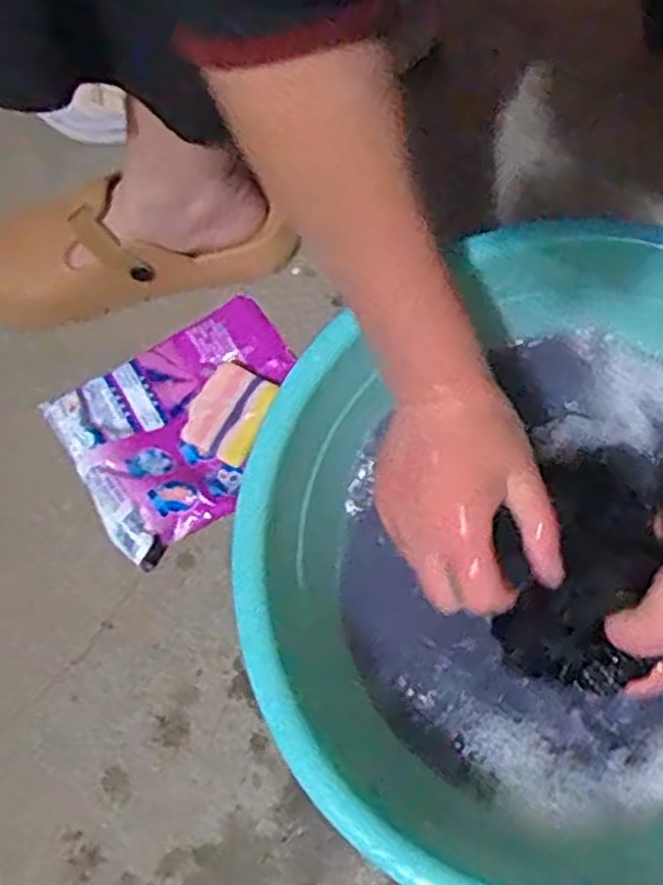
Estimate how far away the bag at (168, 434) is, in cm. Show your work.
Edges: (80, 480), (296, 359)
Actual size ≈ 19.0 cm
Size in pixels = sqrt((296 - 80)^2 + (480 - 359)^2) = 248 px
Focal length ≈ 800 px
Depth = focal length * actual size / size in pixels = 800 * 19.0 / 248 = 61.3 cm
